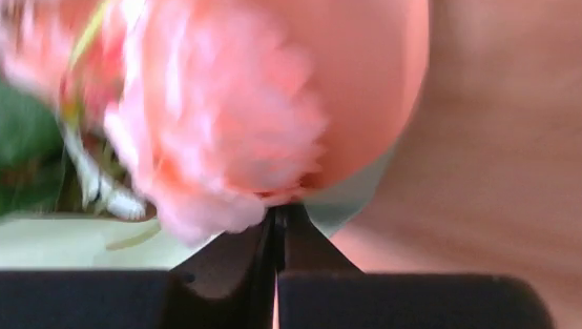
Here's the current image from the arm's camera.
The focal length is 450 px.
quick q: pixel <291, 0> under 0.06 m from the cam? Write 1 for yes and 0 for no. 0
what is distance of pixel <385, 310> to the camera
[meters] 0.032 m
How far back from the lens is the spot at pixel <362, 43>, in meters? 0.113 m
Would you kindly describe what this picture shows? A blurry close-up shows a ruffled pink flower with green leaves and pale wrapping beside a pinkish-brown surface, with dark gripper fingers at the bottom edge.
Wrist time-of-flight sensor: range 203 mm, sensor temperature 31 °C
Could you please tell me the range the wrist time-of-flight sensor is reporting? The wrist time-of-flight sensor reports a range of 203 mm.
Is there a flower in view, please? Yes, there is.
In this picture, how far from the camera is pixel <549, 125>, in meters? 0.101 m
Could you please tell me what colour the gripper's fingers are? The gripper's fingers are black.
